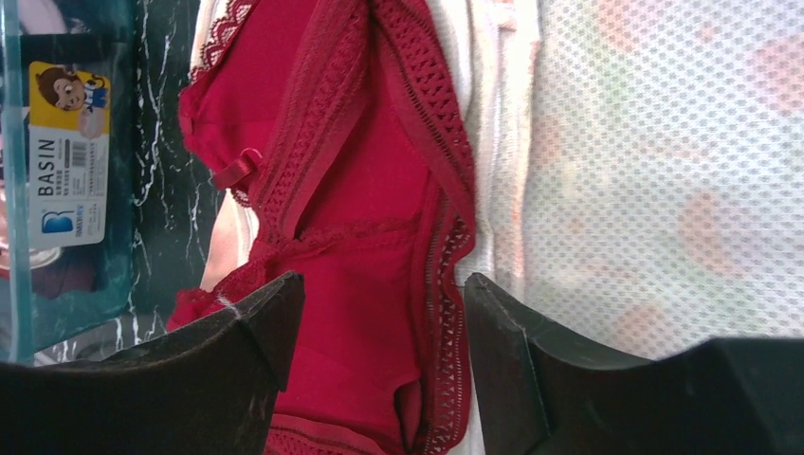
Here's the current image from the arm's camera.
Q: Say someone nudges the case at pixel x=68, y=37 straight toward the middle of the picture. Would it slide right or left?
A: right
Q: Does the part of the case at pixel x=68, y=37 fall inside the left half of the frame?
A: yes
